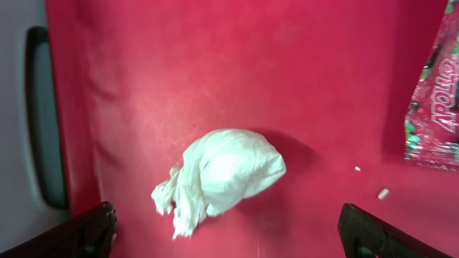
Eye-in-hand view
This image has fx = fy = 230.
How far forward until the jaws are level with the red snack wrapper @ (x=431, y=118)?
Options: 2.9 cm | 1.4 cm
2.9 cm
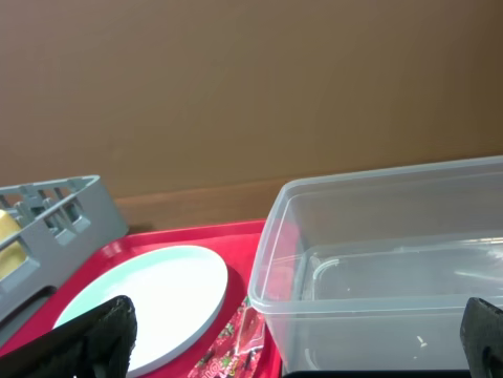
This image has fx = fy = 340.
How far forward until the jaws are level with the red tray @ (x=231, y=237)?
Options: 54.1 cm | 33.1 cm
33.1 cm
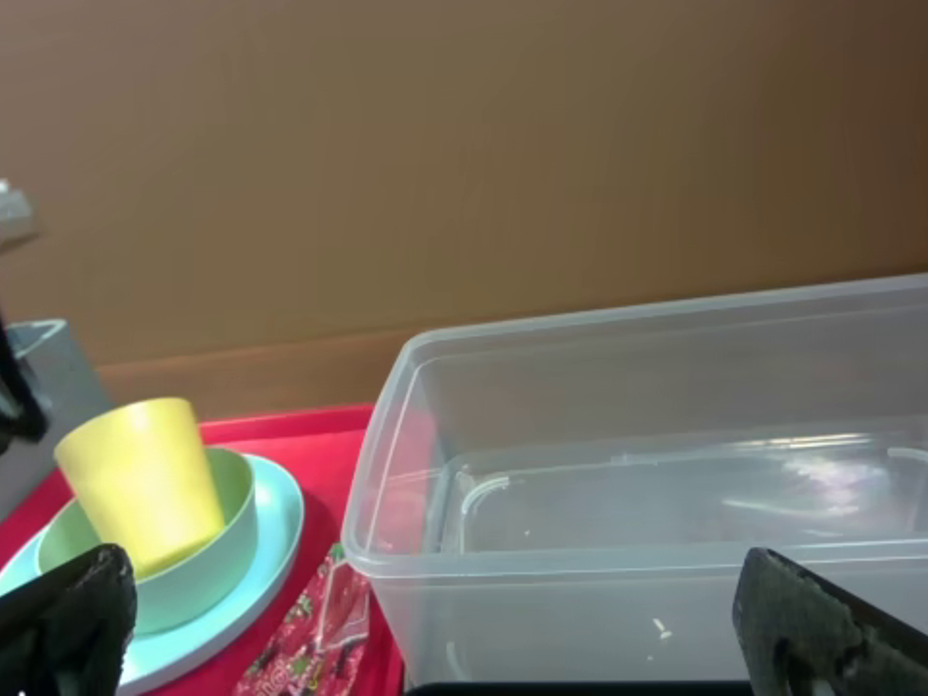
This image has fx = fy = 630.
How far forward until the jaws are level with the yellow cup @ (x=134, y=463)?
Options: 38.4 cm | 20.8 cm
20.8 cm
